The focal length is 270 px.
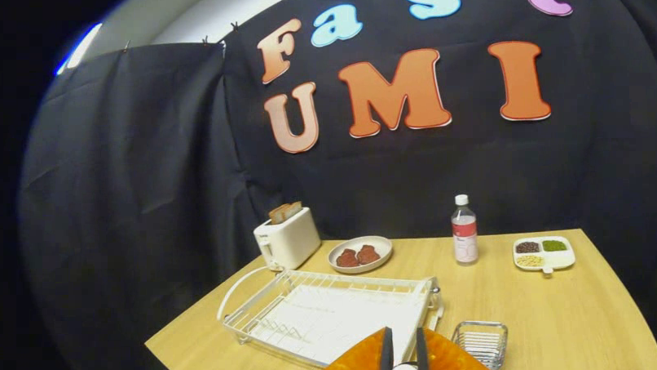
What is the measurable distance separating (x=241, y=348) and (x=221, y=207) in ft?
2.746

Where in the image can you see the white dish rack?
(329, 311)

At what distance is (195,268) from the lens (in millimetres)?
1036

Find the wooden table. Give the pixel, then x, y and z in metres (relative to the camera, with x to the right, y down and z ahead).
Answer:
[574,323], at (0.389, 0.256, 0.236)

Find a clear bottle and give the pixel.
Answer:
[464, 229]

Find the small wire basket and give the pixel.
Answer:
[482, 341]

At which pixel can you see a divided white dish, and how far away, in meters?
(544,253), 0.450 meters

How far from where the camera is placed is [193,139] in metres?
1.091

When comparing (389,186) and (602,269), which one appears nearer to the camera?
(602,269)

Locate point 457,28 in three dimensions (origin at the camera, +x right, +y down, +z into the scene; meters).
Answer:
(0.337, -0.574, 0.619)

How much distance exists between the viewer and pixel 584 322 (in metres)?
0.224

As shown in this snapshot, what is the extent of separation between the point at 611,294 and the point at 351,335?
0.524m

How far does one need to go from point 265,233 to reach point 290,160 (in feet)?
1.423

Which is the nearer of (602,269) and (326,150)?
(602,269)

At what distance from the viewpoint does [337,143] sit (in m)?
0.946

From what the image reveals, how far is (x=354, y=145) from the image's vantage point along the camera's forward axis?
909 millimetres

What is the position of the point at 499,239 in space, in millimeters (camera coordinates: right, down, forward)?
(461, 165, 606)

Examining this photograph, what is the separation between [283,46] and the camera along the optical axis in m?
0.987

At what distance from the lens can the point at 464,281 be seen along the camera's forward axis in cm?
49.1

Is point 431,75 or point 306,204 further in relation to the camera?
point 306,204

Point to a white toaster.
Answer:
(287, 238)

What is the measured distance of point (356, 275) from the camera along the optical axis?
2.171 ft

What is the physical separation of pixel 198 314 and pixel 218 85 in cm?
114.4
